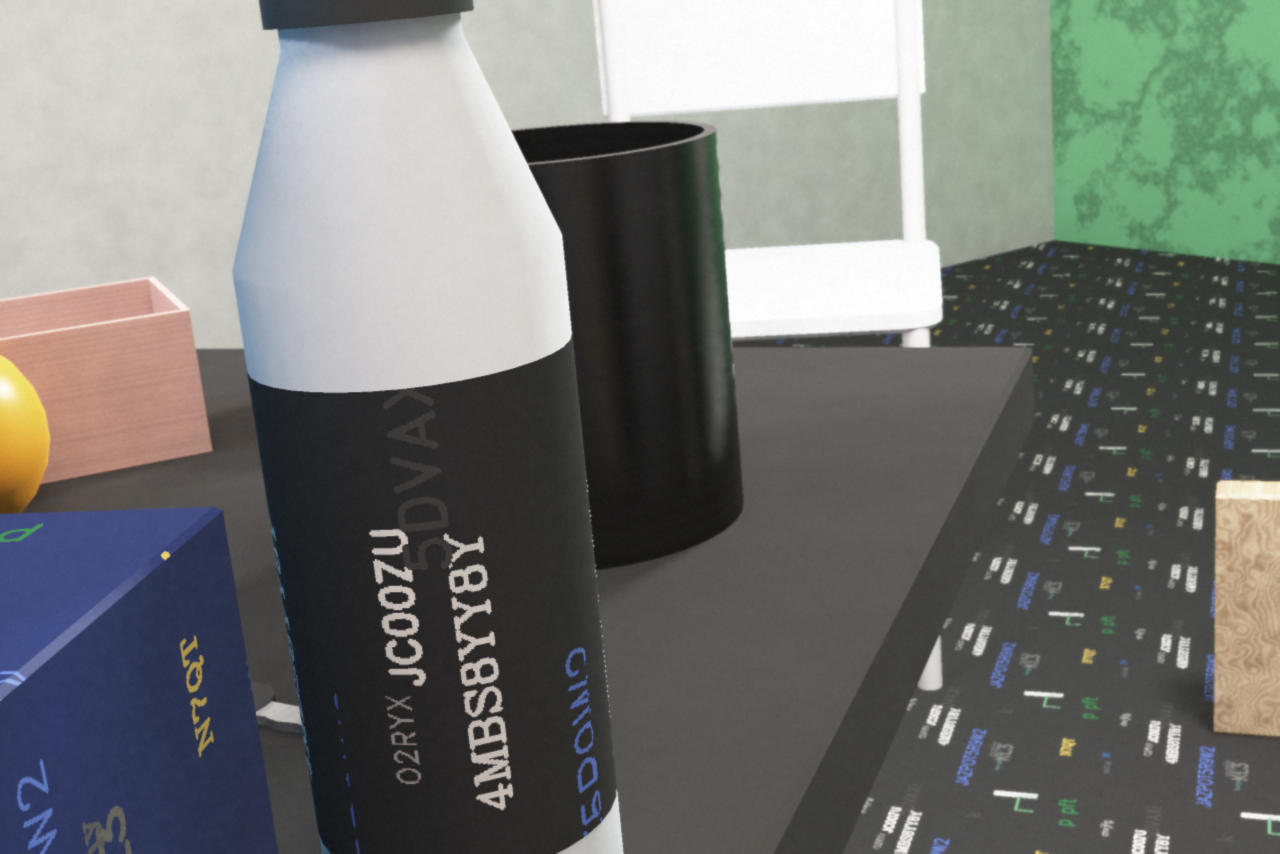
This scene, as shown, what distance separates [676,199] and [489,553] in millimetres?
181

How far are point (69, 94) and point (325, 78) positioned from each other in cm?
298.0

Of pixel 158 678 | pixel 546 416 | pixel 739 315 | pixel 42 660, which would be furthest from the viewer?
pixel 739 315

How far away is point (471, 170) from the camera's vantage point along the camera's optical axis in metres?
0.230

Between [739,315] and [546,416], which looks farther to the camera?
[739,315]

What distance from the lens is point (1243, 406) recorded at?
9.633ft

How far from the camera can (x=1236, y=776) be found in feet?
5.579

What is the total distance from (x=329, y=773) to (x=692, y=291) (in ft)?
0.619

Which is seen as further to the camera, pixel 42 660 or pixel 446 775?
pixel 446 775

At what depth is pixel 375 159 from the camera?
0.740 ft

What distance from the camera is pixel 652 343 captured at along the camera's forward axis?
40.3 cm

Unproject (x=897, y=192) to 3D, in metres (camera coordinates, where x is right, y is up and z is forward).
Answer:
(0.650, 0.592, 4.218)

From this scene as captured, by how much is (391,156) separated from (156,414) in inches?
13.33

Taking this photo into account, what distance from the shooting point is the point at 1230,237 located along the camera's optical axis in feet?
13.569

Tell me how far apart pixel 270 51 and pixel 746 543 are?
2.963 m

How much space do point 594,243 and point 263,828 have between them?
0.202 m

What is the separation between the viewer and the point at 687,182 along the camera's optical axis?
1.325ft

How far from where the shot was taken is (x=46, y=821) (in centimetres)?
16.4

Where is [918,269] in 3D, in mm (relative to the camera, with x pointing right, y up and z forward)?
(336, 190, 2018)

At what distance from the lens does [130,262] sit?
3106mm

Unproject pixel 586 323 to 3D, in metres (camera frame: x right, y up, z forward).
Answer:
(-0.013, 0.025, 0.396)

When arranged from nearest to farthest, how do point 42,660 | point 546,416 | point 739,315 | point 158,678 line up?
point 42,660 < point 158,678 < point 546,416 < point 739,315
